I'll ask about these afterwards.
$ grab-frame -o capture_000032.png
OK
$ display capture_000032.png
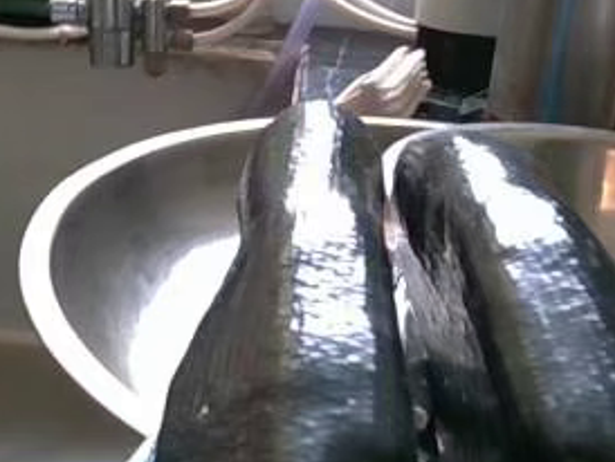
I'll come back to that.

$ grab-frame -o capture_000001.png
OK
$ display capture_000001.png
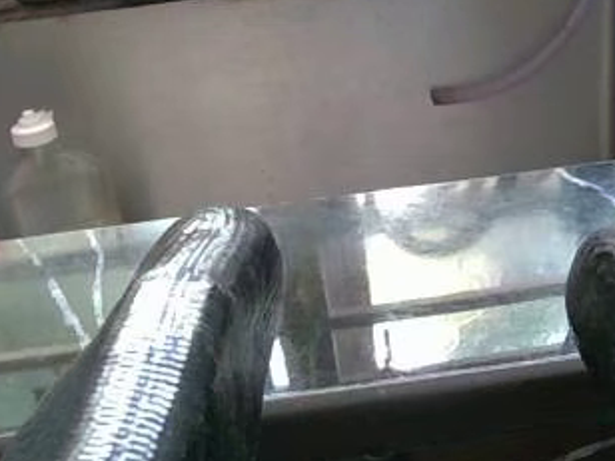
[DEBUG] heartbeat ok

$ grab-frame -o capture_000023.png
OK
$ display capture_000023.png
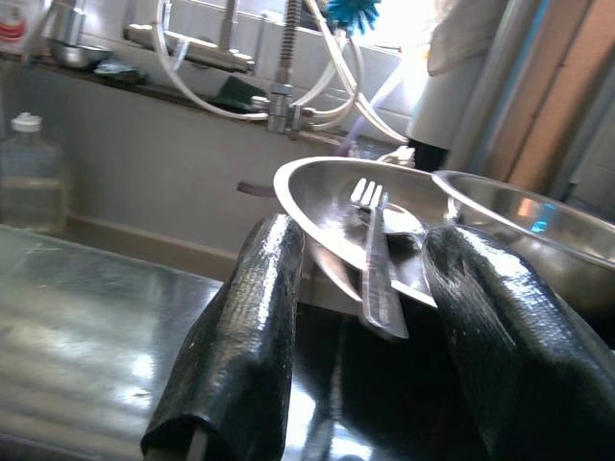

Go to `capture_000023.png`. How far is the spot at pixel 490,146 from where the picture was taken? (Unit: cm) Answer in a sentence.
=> The z-distance from the camera to the spot at pixel 490,146 is 35.4 centimeters.
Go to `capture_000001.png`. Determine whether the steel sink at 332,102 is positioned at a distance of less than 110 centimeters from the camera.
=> Yes.
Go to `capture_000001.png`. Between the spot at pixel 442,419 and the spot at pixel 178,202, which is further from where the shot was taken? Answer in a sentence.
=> Out of the spot at pixel 178,202 and the spot at pixel 442,419, the one further from the camera is the spot at pixel 178,202.
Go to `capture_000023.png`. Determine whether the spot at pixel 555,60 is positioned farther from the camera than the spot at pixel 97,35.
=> No.
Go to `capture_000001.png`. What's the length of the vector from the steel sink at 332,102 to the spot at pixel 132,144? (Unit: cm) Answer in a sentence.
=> The steel sink at 332,102 and the spot at pixel 132,144 sit about 15.3 centimeters from each other.
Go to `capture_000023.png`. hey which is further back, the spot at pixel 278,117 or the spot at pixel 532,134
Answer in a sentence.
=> Between the spot at pixel 278,117 and the spot at pixel 532,134, the one lying at greater depth is the spot at pixel 278,117.
